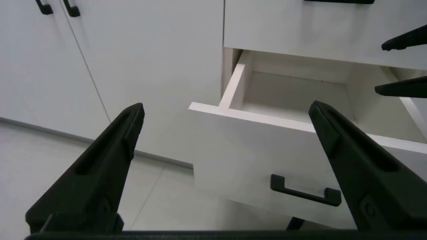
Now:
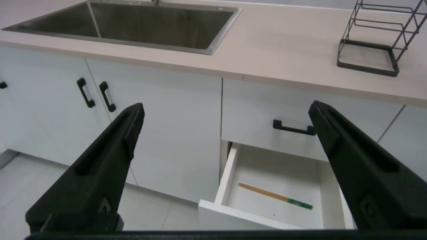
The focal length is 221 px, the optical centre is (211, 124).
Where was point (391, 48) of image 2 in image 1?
out of view
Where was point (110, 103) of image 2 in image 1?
[71, 6]
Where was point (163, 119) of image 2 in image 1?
[142, 23]
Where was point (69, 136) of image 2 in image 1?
[30, 76]
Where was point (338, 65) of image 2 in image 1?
out of view
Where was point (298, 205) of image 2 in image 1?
hidden
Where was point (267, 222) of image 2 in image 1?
[299, 129]
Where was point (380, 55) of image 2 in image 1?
out of view
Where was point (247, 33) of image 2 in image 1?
out of view
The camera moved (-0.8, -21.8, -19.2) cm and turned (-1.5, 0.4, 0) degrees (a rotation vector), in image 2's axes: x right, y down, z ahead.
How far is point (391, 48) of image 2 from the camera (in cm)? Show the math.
In image 1: out of view, so can't triangulate
Depth by eye ≈ 54.5 cm
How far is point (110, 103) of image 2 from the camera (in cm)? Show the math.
In image 1: (71, 6)
Lens distortion: small
Without the rotation = (71, 6) rotated by (1.5, -0.4, 0) degrees = (67, -2)
Disparity in y = -2 - 103 = -105 px
Pixels from centre = -2 - 124 = -126 px
Depth = (focal length * move down - pixels from centre * move ahead) / disparity = (221 * (-21.8) - (-126) * (-19.2)) / (-105) = (-4817.8 - 2419.2) / (-105) = -7237 / (-105) = 68.9 cm
